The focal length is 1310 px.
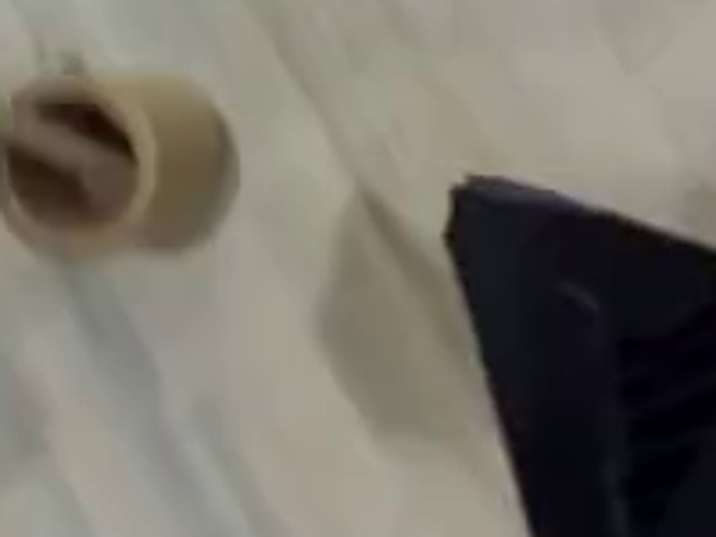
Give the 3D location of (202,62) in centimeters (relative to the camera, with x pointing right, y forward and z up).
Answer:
(-5.2, 43.3, 6.9)

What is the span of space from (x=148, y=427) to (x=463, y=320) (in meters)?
0.117

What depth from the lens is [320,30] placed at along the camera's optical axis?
1.381 feet

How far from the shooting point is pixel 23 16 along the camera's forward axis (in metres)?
0.445

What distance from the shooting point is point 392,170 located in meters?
0.423

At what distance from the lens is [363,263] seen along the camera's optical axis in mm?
431

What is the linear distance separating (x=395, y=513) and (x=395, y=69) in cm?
14.4

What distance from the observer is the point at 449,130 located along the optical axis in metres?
0.417

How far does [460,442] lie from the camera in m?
0.434

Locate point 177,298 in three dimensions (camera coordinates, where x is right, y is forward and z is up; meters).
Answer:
(-0.062, 0.449, -0.011)

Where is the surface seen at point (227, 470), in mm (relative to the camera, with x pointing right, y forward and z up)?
(-45, 455, -69)

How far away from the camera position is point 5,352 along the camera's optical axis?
0.468m

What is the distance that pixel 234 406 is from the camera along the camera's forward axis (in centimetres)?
45.0

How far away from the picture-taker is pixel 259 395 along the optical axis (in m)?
0.447
